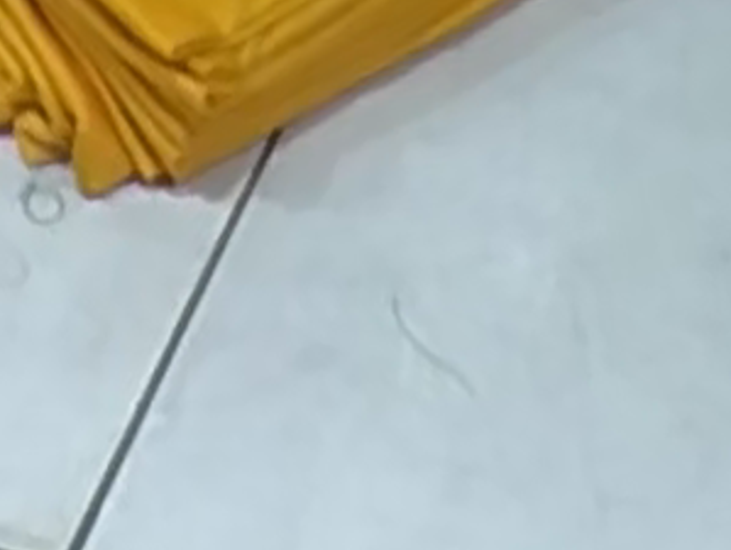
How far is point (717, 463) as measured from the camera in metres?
0.623

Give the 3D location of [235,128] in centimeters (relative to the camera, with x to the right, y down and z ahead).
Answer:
(-5.2, -5.9, 69.6)

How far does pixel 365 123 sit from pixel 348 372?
12.8 cm

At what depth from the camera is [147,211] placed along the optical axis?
70.6cm

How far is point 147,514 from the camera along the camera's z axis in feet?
1.959

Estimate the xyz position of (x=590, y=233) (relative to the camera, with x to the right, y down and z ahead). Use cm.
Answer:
(8.8, -1.7, 69.6)

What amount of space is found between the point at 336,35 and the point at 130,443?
19.7cm

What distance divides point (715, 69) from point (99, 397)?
303 mm

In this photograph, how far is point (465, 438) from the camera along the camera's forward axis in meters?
0.640

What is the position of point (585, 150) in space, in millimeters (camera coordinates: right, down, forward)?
(89, -51, 721)

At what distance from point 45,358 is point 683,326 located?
0.777ft

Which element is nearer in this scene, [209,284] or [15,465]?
[15,465]

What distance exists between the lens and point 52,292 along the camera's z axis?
67.7 cm

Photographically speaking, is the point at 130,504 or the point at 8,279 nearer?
the point at 130,504

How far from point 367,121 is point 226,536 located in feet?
0.704

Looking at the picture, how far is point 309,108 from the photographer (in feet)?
2.381

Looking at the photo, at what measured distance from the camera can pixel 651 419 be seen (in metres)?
0.638

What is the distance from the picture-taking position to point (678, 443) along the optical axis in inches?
24.73

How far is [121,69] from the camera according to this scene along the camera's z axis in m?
0.681

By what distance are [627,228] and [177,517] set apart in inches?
8.50

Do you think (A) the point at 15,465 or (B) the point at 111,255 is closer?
(A) the point at 15,465
